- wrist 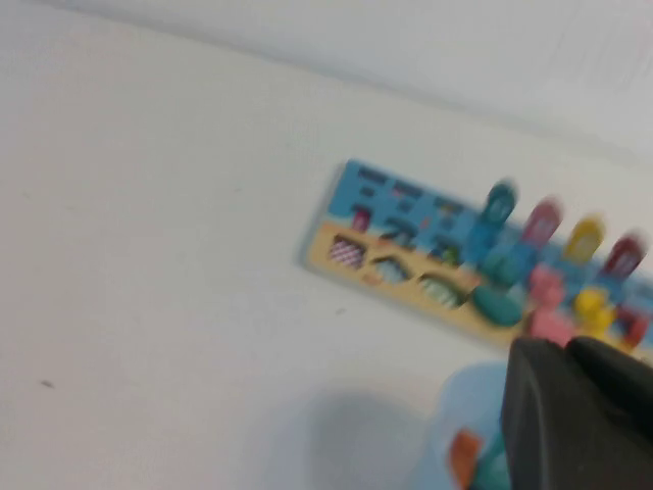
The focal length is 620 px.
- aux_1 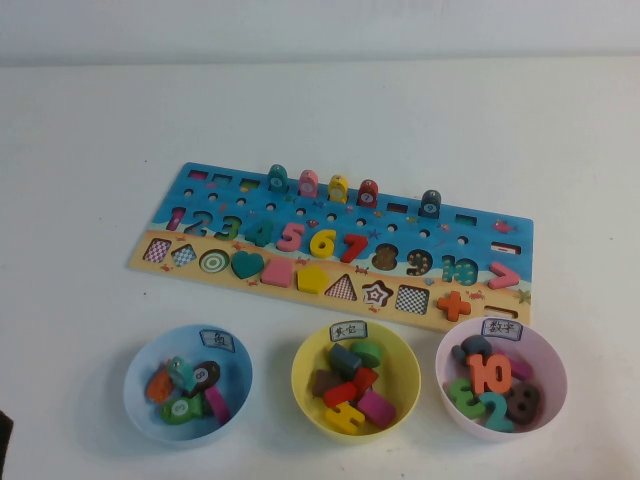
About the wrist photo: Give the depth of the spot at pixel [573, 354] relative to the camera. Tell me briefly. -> The distance from the camera to the spot at pixel [573, 354] is 0.104 metres.
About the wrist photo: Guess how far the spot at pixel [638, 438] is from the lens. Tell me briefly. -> The camera is separated from the spot at pixel [638, 438] by 0.075 metres.
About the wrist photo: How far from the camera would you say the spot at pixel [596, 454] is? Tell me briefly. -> Seen from the camera, the spot at pixel [596, 454] lies at a depth of 0.070 metres.
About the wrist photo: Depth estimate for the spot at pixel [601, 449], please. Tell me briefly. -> The z-distance from the camera to the spot at pixel [601, 449] is 0.071 metres.
